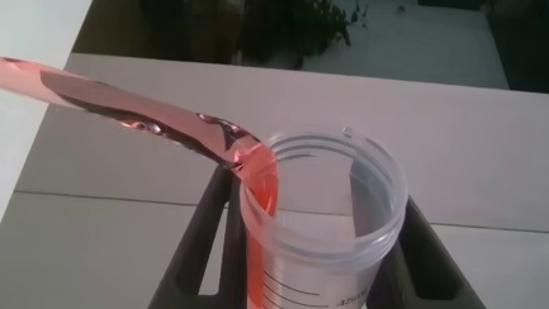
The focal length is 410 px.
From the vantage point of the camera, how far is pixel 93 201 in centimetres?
105.5

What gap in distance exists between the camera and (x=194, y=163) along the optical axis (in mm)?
1132

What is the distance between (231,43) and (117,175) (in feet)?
9.332

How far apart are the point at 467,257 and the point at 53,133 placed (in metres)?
1.188

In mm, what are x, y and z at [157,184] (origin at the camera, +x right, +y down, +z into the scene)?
(-315, 82, 1103)

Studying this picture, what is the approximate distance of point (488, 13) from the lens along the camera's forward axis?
4.952m

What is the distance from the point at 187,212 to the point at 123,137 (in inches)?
11.06

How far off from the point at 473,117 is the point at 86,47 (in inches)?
77.83

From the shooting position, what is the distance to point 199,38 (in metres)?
3.678

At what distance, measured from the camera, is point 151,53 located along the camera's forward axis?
11.627 feet

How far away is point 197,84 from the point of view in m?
1.204

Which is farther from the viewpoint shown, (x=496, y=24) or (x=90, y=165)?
(x=496, y=24)

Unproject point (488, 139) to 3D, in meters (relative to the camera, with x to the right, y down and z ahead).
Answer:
(0.637, -0.042, 1.234)

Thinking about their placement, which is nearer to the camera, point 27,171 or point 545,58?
point 27,171

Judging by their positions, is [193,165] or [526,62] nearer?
[193,165]

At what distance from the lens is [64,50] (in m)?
0.390

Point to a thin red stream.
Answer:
(55, 80)

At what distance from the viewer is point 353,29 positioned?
15.080ft
